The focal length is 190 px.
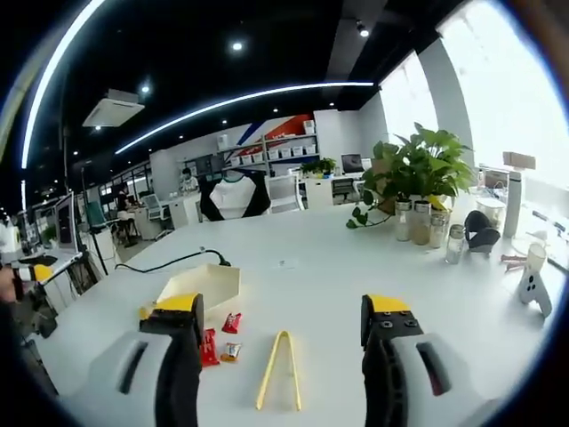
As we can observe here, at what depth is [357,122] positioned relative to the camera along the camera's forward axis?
4504mm

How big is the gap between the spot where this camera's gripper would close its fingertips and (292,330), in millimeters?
197

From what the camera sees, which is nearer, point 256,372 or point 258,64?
point 256,372

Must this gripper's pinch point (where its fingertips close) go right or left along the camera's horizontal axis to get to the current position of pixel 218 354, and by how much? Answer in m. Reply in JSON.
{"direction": "left", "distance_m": 0.112}

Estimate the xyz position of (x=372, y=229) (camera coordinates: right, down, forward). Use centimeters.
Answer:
(32.2, 6.4, 61.5)

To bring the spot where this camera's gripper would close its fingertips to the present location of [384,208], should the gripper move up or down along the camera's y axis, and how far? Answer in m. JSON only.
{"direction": "up", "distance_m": 0.071}

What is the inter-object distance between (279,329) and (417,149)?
2.023 feet

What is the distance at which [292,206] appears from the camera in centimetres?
246.5

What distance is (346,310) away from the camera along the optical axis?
0.289 meters

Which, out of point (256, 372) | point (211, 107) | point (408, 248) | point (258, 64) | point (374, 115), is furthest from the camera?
point (374, 115)

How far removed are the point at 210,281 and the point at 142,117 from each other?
4.457m

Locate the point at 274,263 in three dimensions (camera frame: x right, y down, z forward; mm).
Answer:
(-22, 144, 508)

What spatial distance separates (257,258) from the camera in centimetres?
55.4

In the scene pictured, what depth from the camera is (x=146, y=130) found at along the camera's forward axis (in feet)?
11.090

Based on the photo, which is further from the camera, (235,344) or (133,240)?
(133,240)

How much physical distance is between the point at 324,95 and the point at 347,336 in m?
4.846

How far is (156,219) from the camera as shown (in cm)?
329.2

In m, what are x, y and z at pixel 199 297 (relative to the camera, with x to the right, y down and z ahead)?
(-0.051, 0.053, 0.099)

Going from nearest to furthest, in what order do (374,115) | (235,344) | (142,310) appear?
(235,344), (142,310), (374,115)

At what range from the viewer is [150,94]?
2272 mm

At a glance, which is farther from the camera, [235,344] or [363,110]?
[363,110]

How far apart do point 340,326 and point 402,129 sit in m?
3.638

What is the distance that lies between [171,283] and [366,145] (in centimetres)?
515.2

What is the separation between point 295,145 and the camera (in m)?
4.763

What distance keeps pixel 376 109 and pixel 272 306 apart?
178.13 inches

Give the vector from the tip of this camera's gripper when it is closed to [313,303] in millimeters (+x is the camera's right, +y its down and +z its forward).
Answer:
(49, 120, 197)

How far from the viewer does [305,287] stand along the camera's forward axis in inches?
14.91
